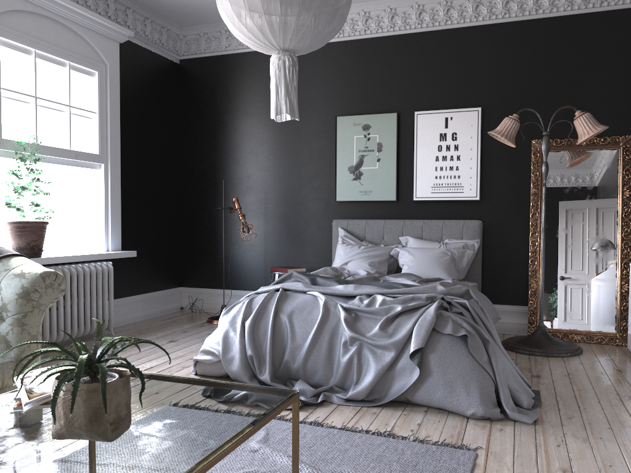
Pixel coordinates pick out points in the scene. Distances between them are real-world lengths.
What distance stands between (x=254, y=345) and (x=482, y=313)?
173 centimetres

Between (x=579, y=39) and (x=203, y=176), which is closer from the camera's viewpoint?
(x=579, y=39)

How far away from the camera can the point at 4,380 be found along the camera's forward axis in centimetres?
322

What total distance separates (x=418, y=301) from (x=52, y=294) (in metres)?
2.53

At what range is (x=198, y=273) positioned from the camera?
25.2ft

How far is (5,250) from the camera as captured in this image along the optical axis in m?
3.68

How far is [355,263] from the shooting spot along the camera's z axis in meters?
6.07

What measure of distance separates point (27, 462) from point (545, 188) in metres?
5.12

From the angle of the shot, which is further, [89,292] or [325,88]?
[325,88]

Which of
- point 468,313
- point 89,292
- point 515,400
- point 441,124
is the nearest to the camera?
point 515,400

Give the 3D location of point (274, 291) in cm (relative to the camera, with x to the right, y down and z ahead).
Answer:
(-35, 37, 461)

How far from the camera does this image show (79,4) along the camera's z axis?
5.85 m

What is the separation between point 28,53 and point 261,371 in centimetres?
380

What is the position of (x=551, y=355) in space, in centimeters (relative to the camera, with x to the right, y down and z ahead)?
(223, 102, 515)

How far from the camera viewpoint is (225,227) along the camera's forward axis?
24.6 ft

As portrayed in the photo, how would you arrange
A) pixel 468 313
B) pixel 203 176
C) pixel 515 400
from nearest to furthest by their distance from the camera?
pixel 515 400, pixel 468 313, pixel 203 176

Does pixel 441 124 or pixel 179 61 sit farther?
pixel 179 61

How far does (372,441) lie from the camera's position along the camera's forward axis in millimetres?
3124

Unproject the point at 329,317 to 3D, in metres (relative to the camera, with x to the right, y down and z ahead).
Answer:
(0.11, 0.53, 4.14)

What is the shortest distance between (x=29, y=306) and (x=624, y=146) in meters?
5.71

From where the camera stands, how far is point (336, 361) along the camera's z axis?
3993mm

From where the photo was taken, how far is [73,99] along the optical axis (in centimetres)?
574

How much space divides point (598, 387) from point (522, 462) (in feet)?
5.70
